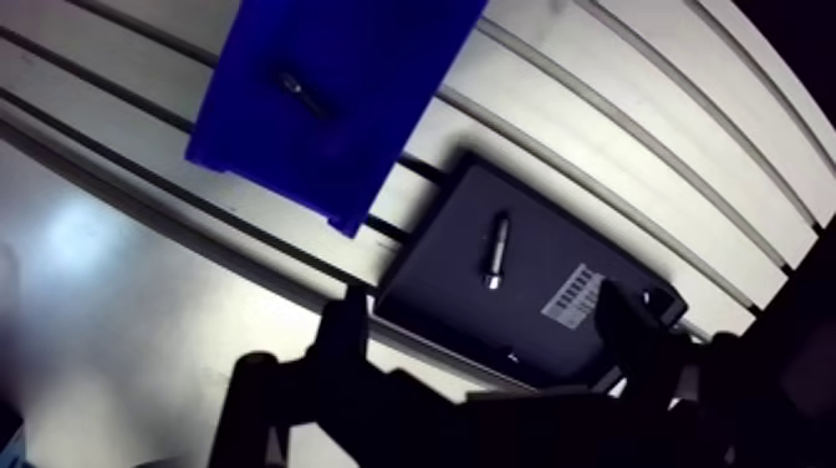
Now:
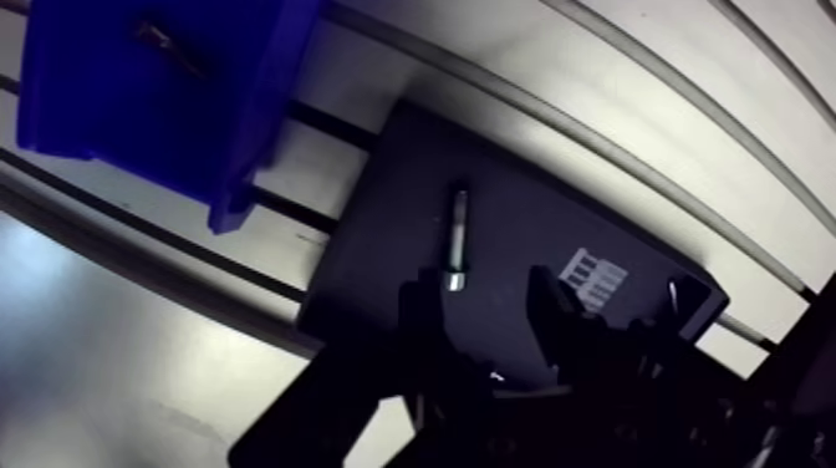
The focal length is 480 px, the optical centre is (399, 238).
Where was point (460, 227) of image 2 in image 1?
[501, 244]
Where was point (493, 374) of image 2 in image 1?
[510, 355]
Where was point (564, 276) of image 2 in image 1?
[568, 284]
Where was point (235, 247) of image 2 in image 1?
[325, 248]
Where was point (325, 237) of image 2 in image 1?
[398, 245]
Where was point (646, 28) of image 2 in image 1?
[640, 111]
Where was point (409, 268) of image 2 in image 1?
[460, 271]
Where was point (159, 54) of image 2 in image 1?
[288, 96]
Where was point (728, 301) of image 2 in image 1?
[687, 308]
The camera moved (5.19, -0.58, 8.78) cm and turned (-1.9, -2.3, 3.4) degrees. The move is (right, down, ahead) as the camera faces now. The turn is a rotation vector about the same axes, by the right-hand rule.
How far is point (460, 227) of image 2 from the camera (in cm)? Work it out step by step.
Match in image 1: (501, 244)
Lens distortion: small
Without the rotation = (501, 244) rotated by (1.9, 2.3, -3.4) degrees = (521, 221)
Shift in x = 521 - 460 = 61 px
Pixels from centre = 521 - 399 = 122 px
Depth = (focal length × move right - pixels from centre × move ahead) / shift = (480 × 5.19 - 122 × 8.78) / 61 = (2491.2 - 1071.16) / 61 = 1420.04 / 61 = 23.3 cm
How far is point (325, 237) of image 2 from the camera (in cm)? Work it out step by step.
Match in image 1: (398, 245)
Lens distortion: small
Without the rotation = (398, 245) rotated by (1.9, 2.3, -3.4) degrees = (417, 229)
Shift in x = 417 - 325 = 92 px
Pixels from centre = 417 - 399 = 18 px
Depth = (focal length × move right - pixels from centre × move ahead) / shift = (480 × 5.19 - 18 × 8.78) / 92 = (2491.2 - 158.04) / 92 = 2333.16 / 92 = 25.4 cm
